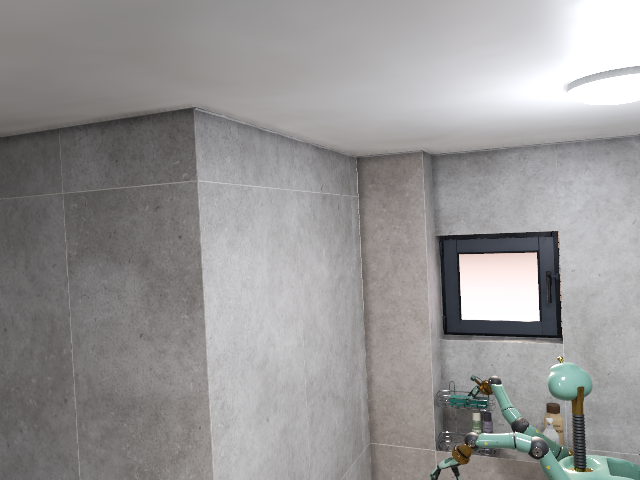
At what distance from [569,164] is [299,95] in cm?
159.9

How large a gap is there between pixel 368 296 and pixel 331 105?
1.327 meters

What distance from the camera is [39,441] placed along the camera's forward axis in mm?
1696

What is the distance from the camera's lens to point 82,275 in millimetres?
1599

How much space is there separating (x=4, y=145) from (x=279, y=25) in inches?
48.48

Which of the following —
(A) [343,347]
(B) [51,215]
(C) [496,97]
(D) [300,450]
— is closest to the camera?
(C) [496,97]

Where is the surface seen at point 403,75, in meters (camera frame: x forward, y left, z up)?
(1.218, -0.186, 0.367)

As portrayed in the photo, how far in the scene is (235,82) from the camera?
1.208 m

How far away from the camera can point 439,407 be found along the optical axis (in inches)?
104.41

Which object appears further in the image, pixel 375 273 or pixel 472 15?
pixel 375 273

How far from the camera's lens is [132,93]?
1.259 meters

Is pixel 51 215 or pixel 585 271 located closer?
pixel 51 215

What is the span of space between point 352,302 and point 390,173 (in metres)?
0.629

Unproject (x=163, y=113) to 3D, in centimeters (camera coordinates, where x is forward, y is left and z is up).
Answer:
(146.3, 41.9, 33.9)

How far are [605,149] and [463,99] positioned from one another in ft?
4.076

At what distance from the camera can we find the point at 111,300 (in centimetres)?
156.0

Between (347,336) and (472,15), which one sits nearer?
(472,15)

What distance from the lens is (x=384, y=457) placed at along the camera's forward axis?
2.633 meters

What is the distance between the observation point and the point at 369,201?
102.73 inches

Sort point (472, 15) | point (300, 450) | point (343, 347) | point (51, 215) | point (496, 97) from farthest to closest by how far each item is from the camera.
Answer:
1. point (343, 347)
2. point (300, 450)
3. point (51, 215)
4. point (496, 97)
5. point (472, 15)

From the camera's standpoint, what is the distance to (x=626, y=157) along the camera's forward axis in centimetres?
235.9

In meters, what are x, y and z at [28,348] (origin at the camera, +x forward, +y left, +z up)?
(1.697, 0.906, -0.337)

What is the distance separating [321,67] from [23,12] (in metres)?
0.549
